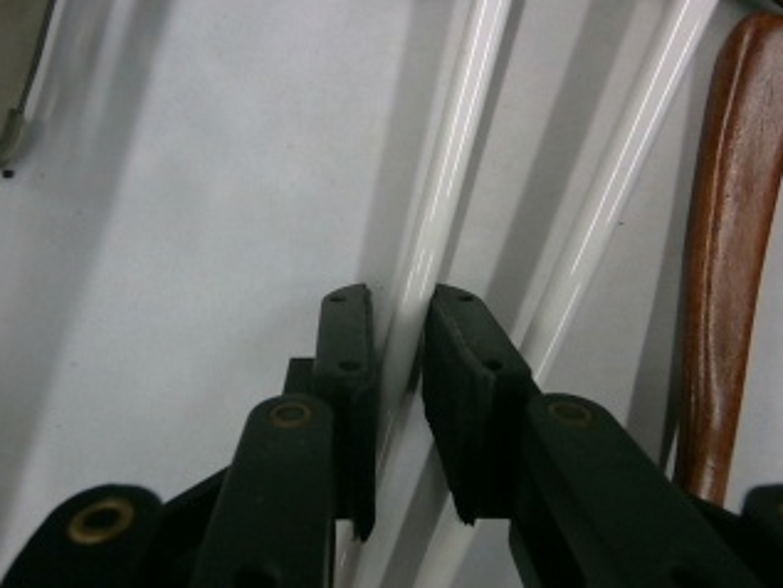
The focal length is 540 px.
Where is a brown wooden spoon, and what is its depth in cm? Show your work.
Pixel: (732, 228)
Endpoints: (685, 247), (762, 262)
Apparent span = sqrt((762 - 685)**2 + (262 - 247)**2) = 78 px
True span ~ 1.5 cm
Depth = focal length * true span / apparent span = 540 * 1.5 / 78 = 10.4 cm
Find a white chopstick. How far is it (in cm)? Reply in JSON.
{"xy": [443, 206], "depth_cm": 11.0}
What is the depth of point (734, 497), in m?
0.108
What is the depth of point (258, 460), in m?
0.059
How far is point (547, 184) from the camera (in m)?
0.111
